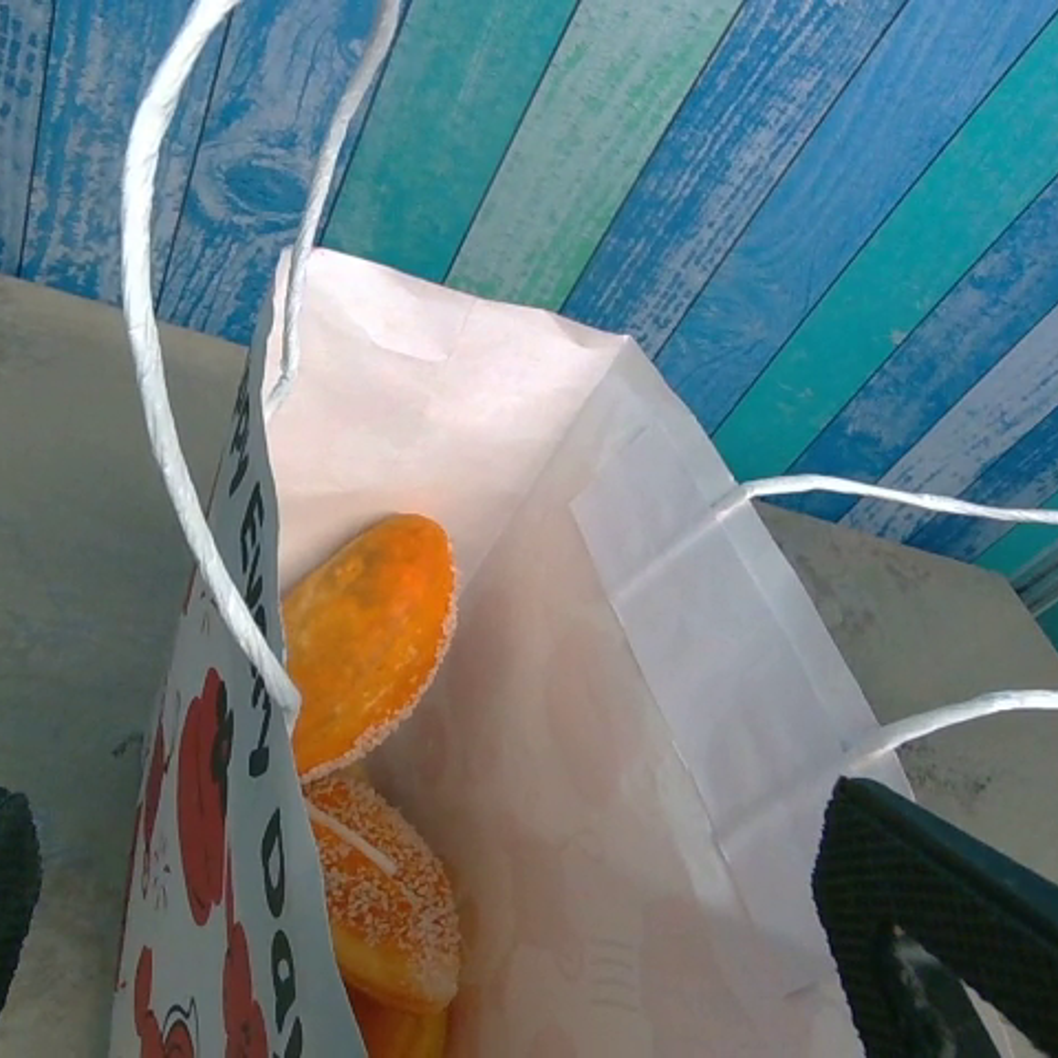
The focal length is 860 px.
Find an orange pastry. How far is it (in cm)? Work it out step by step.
Location: (369, 618)
Opposite edges: (363, 531), (380, 742)
Size in pixels = sqrt((380 - 363)**2 + (742 - 531)**2) = 212 px
True size ~ 7.4 cm
Distance from the camera = focal length * true size / size in pixels = 860 * 7.4 / 212 = 30.0 cm
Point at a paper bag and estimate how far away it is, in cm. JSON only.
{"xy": [616, 761], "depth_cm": 24.9}
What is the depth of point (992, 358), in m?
0.73
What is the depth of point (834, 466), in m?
0.80
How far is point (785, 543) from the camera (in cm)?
76.7
